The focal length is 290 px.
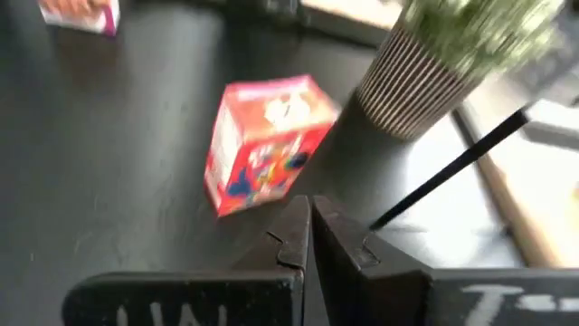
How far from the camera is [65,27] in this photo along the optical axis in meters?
0.348

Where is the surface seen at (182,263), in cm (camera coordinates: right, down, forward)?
(-8.6, 8.3, 24.0)

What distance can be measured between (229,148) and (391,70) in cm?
25.9

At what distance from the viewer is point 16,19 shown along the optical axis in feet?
1.093

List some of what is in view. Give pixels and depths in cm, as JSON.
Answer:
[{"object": "box", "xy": [262, 144], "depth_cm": 19.9}]

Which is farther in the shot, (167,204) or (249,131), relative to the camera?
(167,204)

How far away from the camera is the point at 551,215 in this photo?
0.615ft

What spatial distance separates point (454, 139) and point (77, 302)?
0.518m

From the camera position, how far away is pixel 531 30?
28.2cm

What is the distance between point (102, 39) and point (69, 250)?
0.262 m

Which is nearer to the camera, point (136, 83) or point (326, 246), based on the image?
point (326, 246)

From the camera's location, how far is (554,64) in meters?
2.356

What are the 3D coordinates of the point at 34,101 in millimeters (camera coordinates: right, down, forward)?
(-243, -58, 282)

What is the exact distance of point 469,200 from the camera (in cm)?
39.2

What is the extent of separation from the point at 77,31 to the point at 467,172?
0.546 metres

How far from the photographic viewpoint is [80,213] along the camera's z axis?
0.238m

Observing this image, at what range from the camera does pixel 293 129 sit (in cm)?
20.0

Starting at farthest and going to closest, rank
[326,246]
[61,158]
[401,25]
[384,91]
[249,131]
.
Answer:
1. [384,91]
2. [401,25]
3. [61,158]
4. [249,131]
5. [326,246]
